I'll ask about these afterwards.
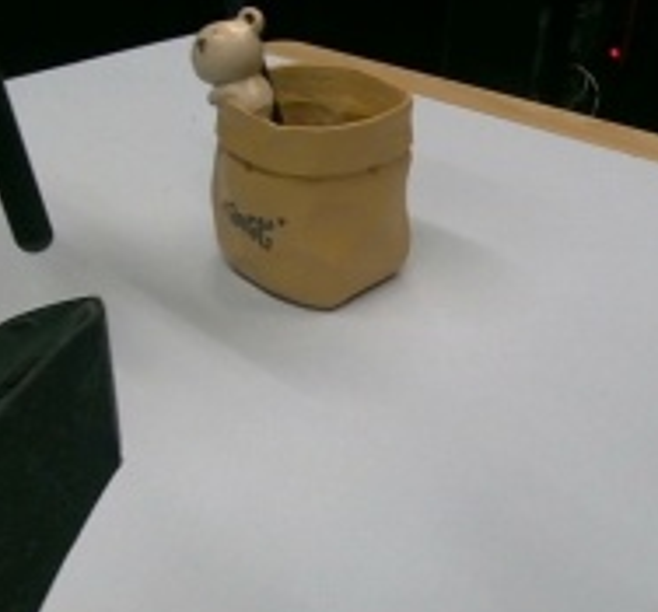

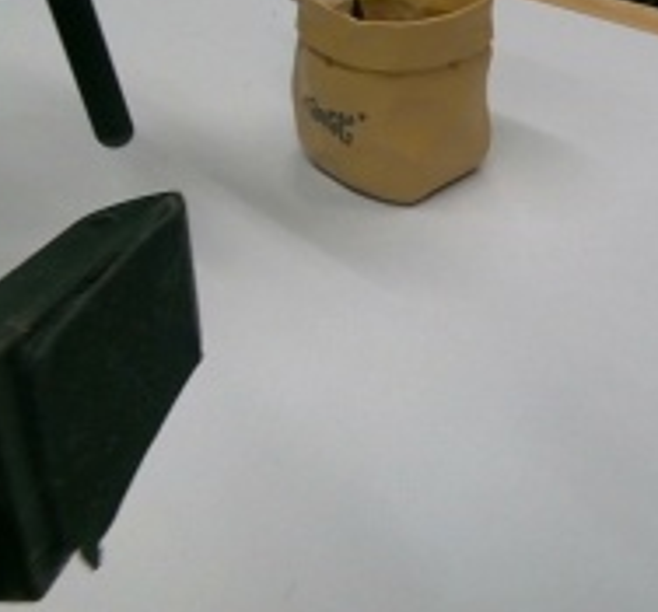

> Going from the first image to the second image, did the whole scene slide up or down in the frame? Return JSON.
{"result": "up"}
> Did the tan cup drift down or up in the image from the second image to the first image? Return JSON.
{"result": "down"}
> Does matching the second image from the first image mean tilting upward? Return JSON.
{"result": "no"}
